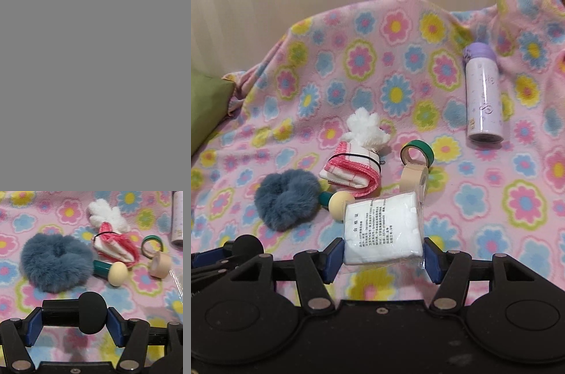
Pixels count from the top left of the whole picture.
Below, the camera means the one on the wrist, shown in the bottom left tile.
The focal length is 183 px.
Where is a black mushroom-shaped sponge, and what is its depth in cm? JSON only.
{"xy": [91, 312], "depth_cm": 14.1}
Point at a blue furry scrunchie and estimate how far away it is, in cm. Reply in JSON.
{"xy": [56, 264], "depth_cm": 24.2}
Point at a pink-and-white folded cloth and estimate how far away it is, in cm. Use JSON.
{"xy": [115, 247], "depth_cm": 28.3}
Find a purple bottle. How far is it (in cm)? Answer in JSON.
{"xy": [182, 214], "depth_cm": 38.9}
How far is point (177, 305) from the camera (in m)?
0.272
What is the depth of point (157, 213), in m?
0.415
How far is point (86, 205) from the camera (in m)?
0.409
